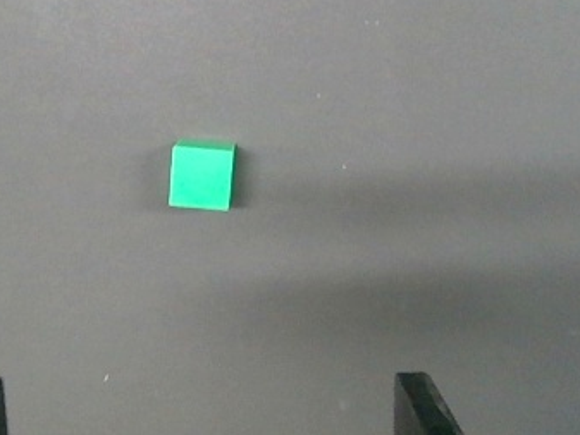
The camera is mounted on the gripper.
(1) How far off is the green cube at (202, 176) from whoever took this picture?
Solution: 388 millimeters
(2) How far from the camera would you say the spot at (290, 26) is?
Solution: 398 millimeters
(3) If I drew a straight line from the spot at (150, 248) to the green cube at (202, 176), how long would it be?
Solution: 70 millimeters
(4) From the camera, how far is the spot at (154, 202)?
Solution: 420 millimeters
(5) Along the viewing direction, how far away is the spot at (556, 332)?
Solution: 451 millimeters
(6) At what distance from the camera does the spot at (150, 248) appear?
Solution: 426 millimeters
(7) what depth is the spot at (26, 305) at
Solution: 431 millimeters
